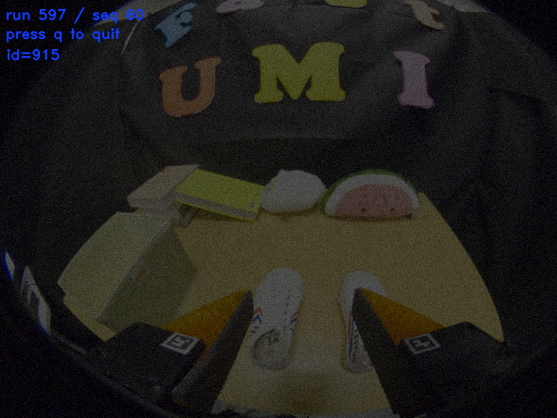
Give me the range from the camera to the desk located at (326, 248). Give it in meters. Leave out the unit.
0.478
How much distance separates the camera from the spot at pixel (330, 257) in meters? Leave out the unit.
0.445
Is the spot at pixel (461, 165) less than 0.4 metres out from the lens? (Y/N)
N
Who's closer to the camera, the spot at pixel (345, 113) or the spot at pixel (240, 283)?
spot at pixel (240, 283)
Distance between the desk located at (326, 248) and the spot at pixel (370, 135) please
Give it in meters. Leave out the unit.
0.554
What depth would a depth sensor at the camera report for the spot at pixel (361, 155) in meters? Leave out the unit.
0.760
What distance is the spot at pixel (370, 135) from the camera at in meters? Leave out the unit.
0.710
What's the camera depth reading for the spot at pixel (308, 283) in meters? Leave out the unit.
0.387
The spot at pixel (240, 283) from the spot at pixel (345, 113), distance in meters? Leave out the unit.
0.736
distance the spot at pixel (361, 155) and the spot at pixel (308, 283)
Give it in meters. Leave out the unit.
0.624
